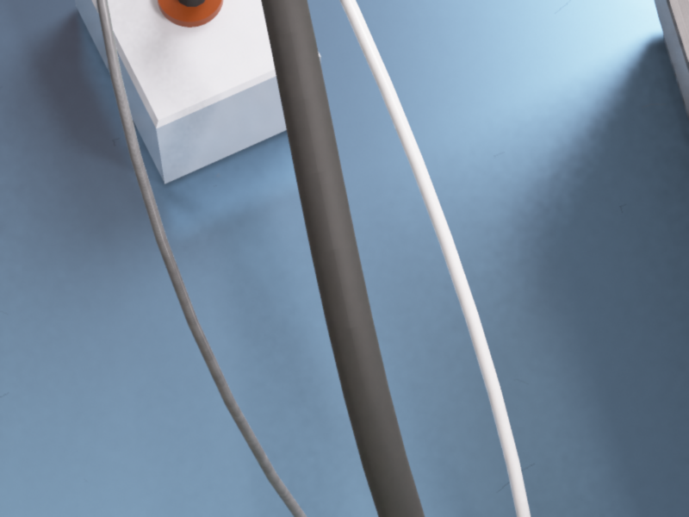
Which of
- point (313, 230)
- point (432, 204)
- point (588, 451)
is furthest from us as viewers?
point (588, 451)

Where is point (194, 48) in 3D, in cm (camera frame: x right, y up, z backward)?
(-5.9, 8.3, -100.6)

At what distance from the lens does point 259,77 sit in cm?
100.3

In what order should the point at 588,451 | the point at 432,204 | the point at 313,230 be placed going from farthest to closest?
the point at 588,451 > the point at 432,204 > the point at 313,230

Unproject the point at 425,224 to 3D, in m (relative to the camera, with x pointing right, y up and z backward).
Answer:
(0.033, 0.014, -1.046)

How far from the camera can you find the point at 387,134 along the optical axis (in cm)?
106.0

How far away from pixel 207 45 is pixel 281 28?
10.94 inches

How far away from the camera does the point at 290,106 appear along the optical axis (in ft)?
2.37

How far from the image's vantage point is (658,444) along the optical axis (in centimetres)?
101.4

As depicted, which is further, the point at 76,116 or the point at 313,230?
the point at 76,116

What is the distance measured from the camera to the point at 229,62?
1004 mm

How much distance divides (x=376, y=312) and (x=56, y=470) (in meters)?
0.14

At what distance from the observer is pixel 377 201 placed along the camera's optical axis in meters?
1.05

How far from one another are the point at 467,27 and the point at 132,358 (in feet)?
0.66

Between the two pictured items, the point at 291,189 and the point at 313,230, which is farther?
the point at 291,189

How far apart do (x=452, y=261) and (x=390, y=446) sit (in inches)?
7.09

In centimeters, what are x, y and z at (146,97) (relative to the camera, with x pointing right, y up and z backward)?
(-7.8, 6.3, -99.9)

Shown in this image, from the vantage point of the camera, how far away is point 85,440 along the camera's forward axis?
3.324 ft

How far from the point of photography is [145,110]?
1.00 metres

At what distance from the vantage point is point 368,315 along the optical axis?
2.360 feet

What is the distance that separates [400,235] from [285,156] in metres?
0.06

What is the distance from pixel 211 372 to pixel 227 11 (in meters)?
0.26
